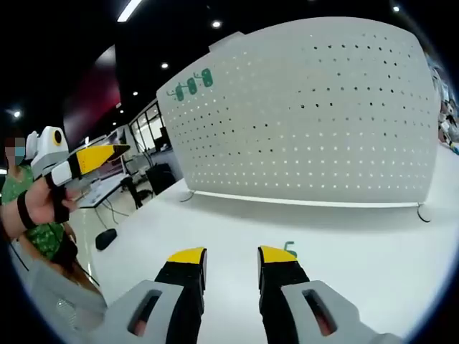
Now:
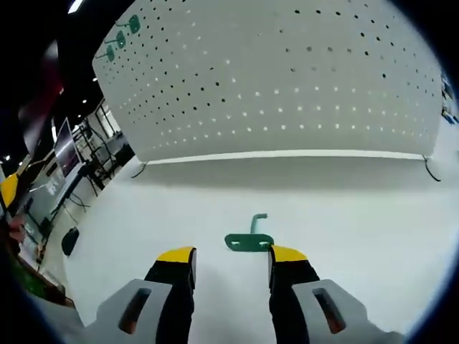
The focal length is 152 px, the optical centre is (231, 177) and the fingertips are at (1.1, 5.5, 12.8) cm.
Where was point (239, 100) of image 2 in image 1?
[283, 153]
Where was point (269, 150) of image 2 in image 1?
[297, 200]
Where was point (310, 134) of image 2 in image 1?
[327, 191]
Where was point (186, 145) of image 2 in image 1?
[232, 183]
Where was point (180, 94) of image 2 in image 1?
[238, 143]
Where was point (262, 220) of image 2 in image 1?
[290, 245]
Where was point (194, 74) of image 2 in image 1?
[252, 126]
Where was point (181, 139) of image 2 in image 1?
[231, 177]
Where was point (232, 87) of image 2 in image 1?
[279, 142]
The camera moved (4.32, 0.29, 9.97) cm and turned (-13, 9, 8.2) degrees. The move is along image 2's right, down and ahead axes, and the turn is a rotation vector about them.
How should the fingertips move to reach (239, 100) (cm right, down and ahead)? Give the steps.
Match in image 1: (283, 153)
Lens distortion: too large to triangulate
Depth ≈ 18.9 cm
Right of the camera ≈ 1.1 cm
Down from the camera ≈ -10.5 cm
From the fingertips = (right, down, depth) − fingertips = (1.1, -10.5, 18.9) − (1.1, 5.5, 12.8) = (0.0, -16.0, 6.1) cm
Between the fingers? no
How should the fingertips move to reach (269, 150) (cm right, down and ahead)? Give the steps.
Match in image 1: (297, 200)
Lens distortion: small
Corrected for the turn = (297, 200) rotated by (13, -9, -8.2) degrees = (270, 158)
Shift in y = 158 − 150 = 8 px, too small to triangulate
Depth ≈ 23.0 cm
Right of the camera = (x − centre x) × depth / focal length = (269 − 231) × 23.0 / 152 = 5.8 cm
Down from the camera = (y − centre y) × depth / focal length = (150 − 177) × 23.0 / 152 = -4.1 cm
From the fingertips = (right, down, depth) − fingertips = (5.8, -4.1, 23.0) − (1.1, 5.5, 12.8) = (4.7, -9.6, 10.2) cm
Between the fingers? no
